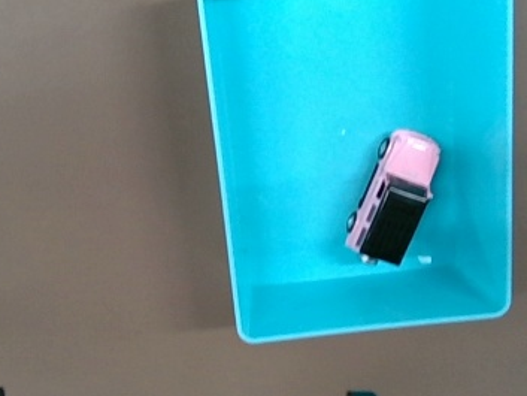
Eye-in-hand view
Operator: How far should the jaws open to grab the pink jeep toy near x=381, y=227?
Robot: about 50 millimeters
Operator: How long is the pink jeep toy near x=381, y=227, measured along its longest visible side?
Robot: about 118 millimeters
Operator: Need depth of the pink jeep toy near x=381, y=227 from the camera.
Robot: about 480 millimeters
